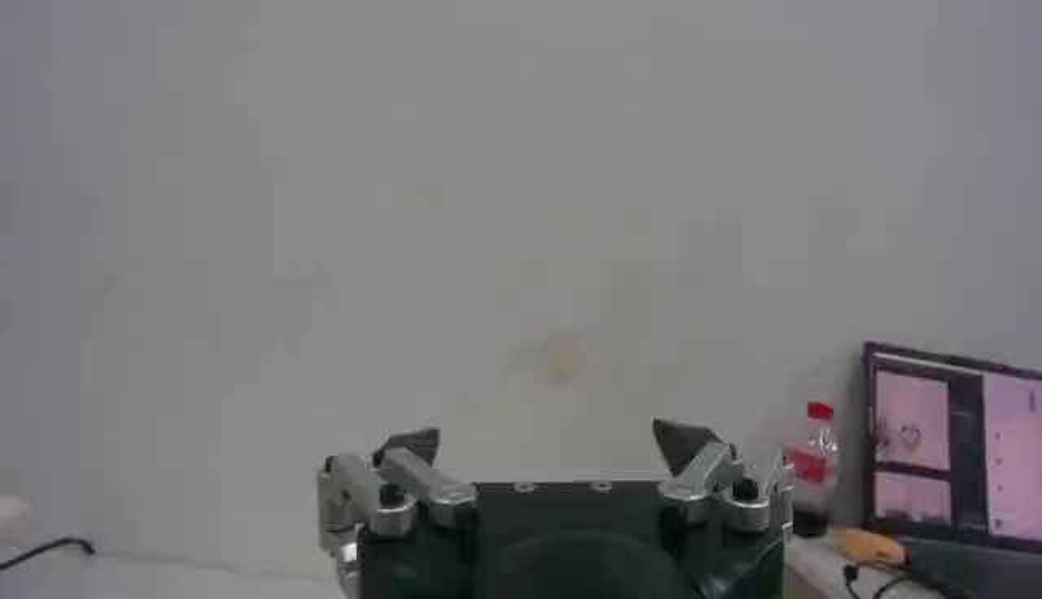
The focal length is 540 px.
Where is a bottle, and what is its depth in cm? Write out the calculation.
Pixel: (811, 454)
Opposite edges: (812, 401), (812, 536)
Span in the image = 536 - 401 = 135 px
Physical span ≈ 15.8 cm
Depth = focal length · physical span / span in the image = 540 · 15.8 / 135 = 63.2 cm
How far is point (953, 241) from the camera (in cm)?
70.4
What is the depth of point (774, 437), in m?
0.693
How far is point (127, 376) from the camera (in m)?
0.631
